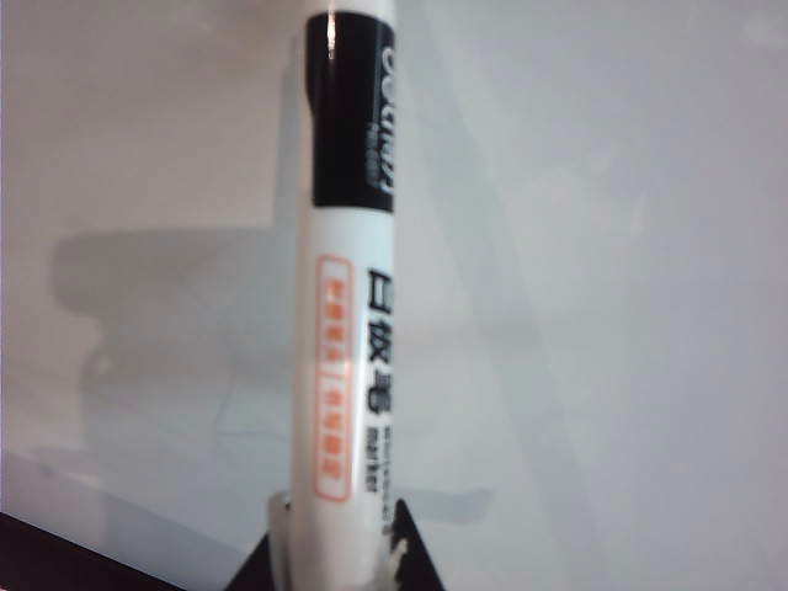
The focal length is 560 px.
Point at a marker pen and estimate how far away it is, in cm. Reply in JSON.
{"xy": [340, 477], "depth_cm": 8.7}
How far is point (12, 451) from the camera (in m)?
0.311
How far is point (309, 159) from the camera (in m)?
0.092
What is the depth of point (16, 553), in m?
0.353
